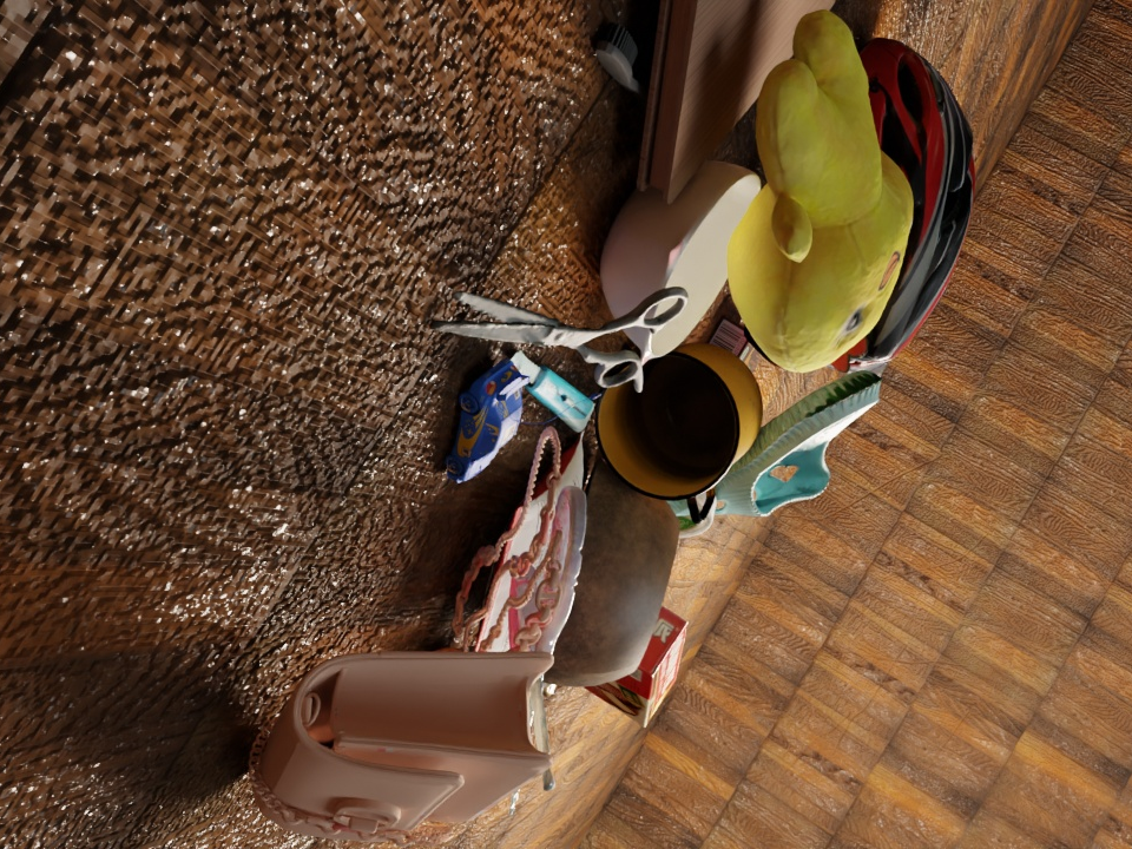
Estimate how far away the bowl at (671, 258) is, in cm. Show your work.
Edge pixels: (721, 162), (650, 356)
Real span parallel to the image plane ≈ 11.4 cm
Apparent span = sqrt((721 - 650)^2 + (356 - 162)^2) = 207 px
Focal length ≈ 1080 px
Distance = focal length * real span / apparent span = 1080 * 11.4 / 207 = 59.5 cm
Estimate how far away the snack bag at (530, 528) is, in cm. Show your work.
Edge pixels: (576, 443), (516, 650)
Real span parallel to the image plane ≈ 13.9 cm
Apparent span = sqrt((576 - 516)^2 + (650 - 443)^2) = 216 px
Distance = focal length * real span / apparent span = 1080 * 13.9 / 216 = 69.5 cm
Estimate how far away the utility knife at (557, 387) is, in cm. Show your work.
Edge pixels: (511, 359), (589, 419)
Real span parallel to the image plane ≈ 5.6 cm
Apparent span = sqrt((589 - 511)^2 + (419 - 359)^2) = 98 px
Distance = focal length * real span / apparent span = 1080 * 5.6 / 98 = 61.7 cm
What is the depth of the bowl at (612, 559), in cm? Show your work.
Edge pixels: (610, 466), (562, 685)
Real span parallel to the image plane ≈ 16.1 cm
Apparent span = sqrt((610 - 562)^2 + (685 - 466)^2) = 224 px
Distance = focal length * real span / apparent span = 1080 * 16.1 / 224 = 77.6 cm
